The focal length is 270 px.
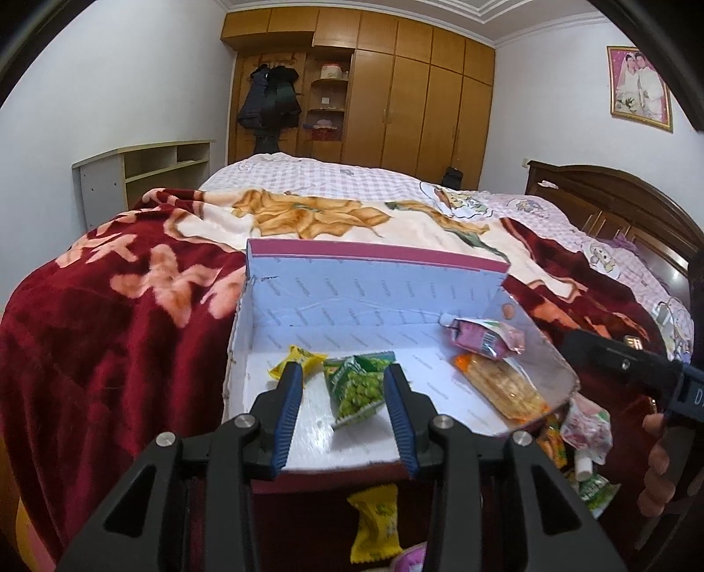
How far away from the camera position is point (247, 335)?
0.728 ft

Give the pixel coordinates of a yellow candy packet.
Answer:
(297, 359)

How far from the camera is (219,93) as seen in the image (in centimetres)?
213.1

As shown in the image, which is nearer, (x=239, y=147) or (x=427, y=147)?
(x=427, y=147)

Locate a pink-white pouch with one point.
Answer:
[585, 429]

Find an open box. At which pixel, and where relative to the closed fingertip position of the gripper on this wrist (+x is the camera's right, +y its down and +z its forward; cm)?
(374, 286), offset (3.3, -4.9, 12.5)

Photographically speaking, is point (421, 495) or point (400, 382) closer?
point (400, 382)

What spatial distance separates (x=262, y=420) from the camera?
0.079m

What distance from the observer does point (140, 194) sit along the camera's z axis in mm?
1095

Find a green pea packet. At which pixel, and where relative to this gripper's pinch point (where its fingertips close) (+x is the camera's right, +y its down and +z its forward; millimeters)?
[359, 387], offset (12, 21, 38)

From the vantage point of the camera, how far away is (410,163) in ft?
8.364

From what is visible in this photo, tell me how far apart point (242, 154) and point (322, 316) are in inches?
135.57

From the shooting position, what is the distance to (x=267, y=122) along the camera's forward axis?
2.531m

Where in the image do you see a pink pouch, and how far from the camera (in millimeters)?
(484,339), 213 millimeters

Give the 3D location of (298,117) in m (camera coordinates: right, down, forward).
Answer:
(-0.489, -2.173, 2.627)

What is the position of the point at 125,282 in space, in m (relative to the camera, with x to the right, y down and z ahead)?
(-0.254, -0.022, 0.244)

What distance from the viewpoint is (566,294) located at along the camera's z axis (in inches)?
16.73

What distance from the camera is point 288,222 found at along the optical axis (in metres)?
0.547

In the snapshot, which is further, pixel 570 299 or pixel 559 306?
pixel 570 299

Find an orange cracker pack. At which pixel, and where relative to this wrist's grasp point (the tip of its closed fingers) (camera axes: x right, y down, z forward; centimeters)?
[502,383], offset (14.2, 3.7, 6.8)

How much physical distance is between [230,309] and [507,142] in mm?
3026

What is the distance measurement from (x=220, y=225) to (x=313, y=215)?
0.205 metres

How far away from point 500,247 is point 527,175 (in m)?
2.037
